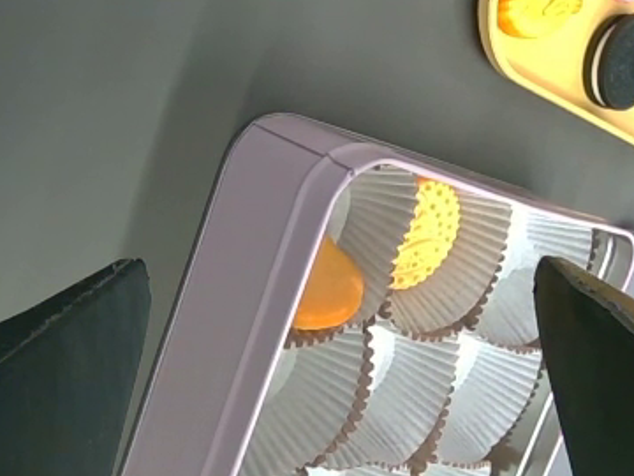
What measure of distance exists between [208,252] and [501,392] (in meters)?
0.159

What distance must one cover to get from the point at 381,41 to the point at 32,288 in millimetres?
146

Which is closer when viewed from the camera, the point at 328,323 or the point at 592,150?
the point at 328,323

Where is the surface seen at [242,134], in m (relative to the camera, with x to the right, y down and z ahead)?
(-0.025, -0.035, 0.228)

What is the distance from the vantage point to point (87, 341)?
0.118 m

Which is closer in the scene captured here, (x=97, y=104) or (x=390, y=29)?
(x=97, y=104)

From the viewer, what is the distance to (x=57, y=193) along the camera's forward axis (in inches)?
8.01

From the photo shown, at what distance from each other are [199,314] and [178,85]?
0.073 metres

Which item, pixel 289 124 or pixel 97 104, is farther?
pixel 289 124

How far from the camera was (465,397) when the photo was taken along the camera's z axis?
0.299 metres

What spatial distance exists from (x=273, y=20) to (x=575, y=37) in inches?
6.34

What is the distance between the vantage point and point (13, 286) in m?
0.207

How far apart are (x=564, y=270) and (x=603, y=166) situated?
26.1 centimetres

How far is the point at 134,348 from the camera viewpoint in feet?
0.469

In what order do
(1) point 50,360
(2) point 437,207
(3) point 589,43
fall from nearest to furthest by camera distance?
(1) point 50,360
(2) point 437,207
(3) point 589,43

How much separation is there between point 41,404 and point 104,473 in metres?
0.032

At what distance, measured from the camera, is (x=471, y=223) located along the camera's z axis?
0.283m

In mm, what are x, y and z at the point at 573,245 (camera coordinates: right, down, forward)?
(113, 3, 301)

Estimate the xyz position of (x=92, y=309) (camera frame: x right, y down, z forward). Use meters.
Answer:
(-0.039, 0.012, 0.120)

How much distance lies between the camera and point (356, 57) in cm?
24.6

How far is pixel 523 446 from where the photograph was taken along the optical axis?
33.3cm

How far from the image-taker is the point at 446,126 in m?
0.285

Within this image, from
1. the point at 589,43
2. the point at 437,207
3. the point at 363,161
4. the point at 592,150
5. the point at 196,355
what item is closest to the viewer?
the point at 363,161
